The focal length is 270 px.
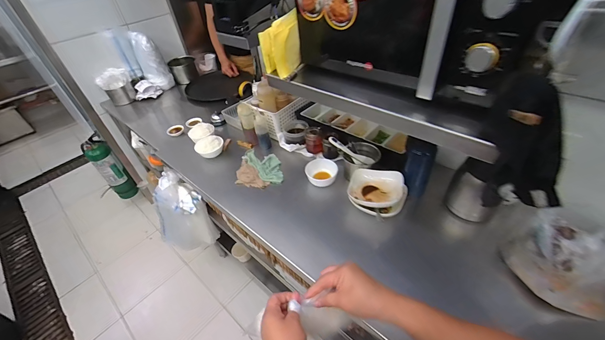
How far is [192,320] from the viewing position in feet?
4.82

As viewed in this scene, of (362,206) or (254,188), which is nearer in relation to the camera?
(362,206)

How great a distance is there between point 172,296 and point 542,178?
1788 millimetres

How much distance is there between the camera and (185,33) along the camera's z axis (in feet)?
5.83

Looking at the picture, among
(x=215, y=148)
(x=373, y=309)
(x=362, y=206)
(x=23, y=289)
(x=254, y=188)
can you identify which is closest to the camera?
(x=373, y=309)

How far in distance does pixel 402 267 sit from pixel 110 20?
1.84 m

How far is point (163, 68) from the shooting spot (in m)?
1.55

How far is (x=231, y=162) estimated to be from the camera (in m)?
1.05

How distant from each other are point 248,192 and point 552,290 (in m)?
0.80

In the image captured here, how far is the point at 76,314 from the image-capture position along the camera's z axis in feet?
5.10

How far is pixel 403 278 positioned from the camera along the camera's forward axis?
0.72 metres

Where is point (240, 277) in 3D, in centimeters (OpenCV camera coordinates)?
(-36.5, 63.6, 157.6)

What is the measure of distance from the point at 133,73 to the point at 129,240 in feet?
3.79

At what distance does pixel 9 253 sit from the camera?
193.5 centimetres

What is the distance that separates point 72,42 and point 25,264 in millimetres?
1609

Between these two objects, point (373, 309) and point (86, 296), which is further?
point (86, 296)

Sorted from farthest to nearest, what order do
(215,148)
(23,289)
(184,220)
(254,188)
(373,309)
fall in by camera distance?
1. (23,289)
2. (184,220)
3. (215,148)
4. (254,188)
5. (373,309)

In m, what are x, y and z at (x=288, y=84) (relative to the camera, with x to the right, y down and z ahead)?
(-0.033, -0.206, 0.642)

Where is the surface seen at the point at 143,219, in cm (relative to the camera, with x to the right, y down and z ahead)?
(-121.8, 38.2, 202.9)

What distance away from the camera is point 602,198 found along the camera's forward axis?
0.67m

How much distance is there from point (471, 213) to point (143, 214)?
2.18m

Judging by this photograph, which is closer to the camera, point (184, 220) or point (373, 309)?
point (373, 309)

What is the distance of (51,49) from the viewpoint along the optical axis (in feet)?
4.30
